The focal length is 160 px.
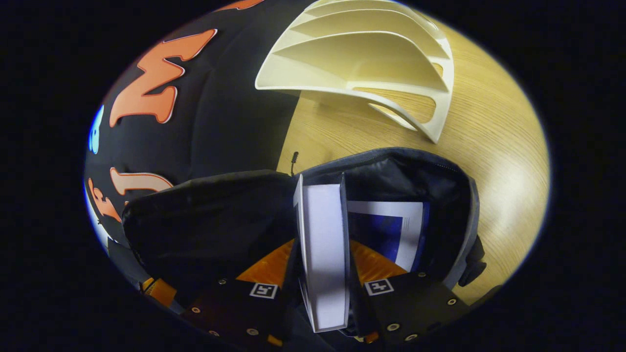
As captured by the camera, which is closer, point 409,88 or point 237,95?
point 409,88

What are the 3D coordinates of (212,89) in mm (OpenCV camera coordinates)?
(-282, -285, 290)

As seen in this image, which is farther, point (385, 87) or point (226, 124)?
point (226, 124)

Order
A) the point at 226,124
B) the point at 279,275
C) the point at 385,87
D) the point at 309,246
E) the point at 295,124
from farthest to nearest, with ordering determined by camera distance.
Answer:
the point at 295,124
the point at 226,124
the point at 385,87
the point at 309,246
the point at 279,275

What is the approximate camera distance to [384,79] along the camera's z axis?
0.644 feet

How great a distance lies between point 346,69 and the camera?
0.234 metres

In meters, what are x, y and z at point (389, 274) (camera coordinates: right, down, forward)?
(0.046, 0.066, 0.072)

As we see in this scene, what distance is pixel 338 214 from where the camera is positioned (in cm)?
11.4

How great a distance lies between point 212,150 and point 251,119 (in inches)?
6.88

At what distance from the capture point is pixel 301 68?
0.713 ft

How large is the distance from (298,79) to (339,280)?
32.6 cm

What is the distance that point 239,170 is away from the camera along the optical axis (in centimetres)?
52.6

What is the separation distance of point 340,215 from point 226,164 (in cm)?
50.4

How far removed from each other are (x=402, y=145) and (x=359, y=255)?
18.8cm

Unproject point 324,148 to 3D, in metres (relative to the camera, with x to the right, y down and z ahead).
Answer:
(0.025, -0.082, 0.354)

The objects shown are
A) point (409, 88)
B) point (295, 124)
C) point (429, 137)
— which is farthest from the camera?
point (295, 124)

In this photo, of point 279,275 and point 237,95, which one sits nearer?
point 279,275

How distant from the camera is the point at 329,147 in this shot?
34.0 cm

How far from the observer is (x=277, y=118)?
50.2cm

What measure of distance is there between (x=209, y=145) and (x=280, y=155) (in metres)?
0.273

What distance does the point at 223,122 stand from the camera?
38.5cm

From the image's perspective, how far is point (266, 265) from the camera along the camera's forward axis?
0.090 m

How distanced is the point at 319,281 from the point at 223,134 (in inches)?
19.83
